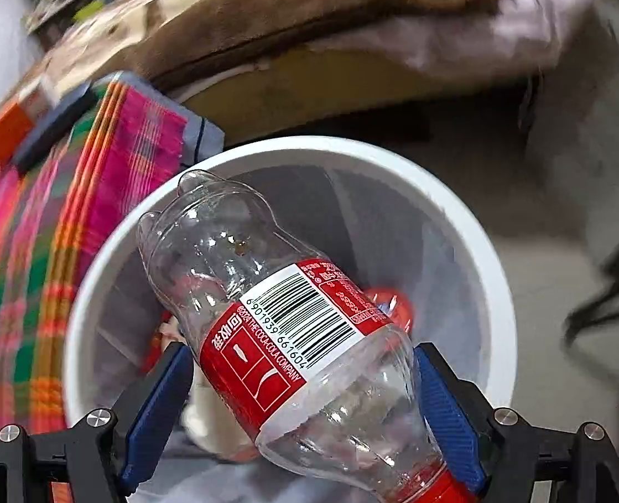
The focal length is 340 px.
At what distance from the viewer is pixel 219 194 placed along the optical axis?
117mm

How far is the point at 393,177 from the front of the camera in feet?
0.55

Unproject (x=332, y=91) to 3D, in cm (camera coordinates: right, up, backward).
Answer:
(4.3, 29.3, -57.5)

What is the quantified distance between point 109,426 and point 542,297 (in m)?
0.74

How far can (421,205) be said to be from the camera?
0.528 feet

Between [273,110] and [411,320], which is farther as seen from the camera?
[273,110]

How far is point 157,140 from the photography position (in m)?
0.38

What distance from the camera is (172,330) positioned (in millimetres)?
194

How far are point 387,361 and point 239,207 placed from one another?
0.226 feet

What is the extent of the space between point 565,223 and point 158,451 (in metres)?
0.87

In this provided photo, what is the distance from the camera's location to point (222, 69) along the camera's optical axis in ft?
1.72

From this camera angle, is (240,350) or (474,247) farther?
(474,247)

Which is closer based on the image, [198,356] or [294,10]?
[198,356]

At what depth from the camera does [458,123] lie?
2.770 ft

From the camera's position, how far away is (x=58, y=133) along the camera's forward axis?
31.1 cm

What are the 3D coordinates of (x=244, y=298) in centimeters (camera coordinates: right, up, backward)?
(-1.8, -1.3, -9.2)

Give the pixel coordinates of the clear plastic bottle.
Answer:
(301, 337)

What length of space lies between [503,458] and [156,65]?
26.00 inches
